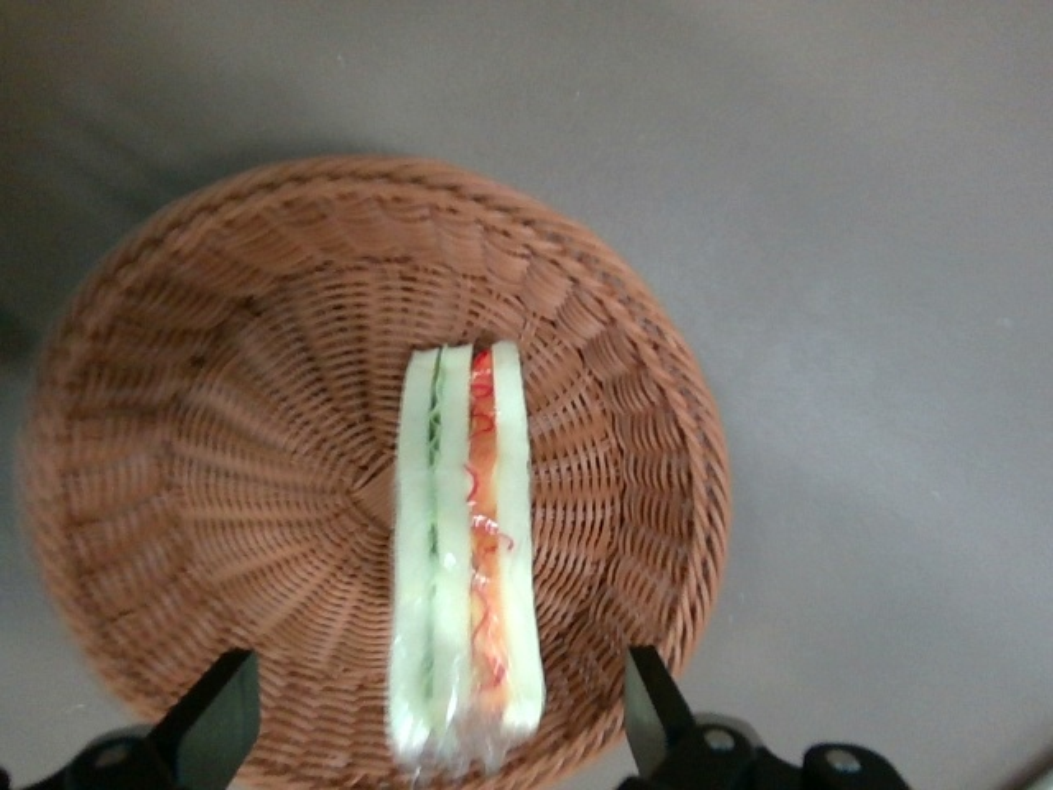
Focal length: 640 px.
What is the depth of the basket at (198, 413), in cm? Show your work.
True size ≈ 28.0 cm
Edges: (23, 473), (728, 473)
Size in the image = 728 − 23 = 705 px
Distance from the camera = focal length × true size / size in the image = 640 × 28.0 / 705 = 25.4 cm
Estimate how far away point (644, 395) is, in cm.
25.5
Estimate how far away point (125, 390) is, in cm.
26.4
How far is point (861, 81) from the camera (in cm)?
26.6
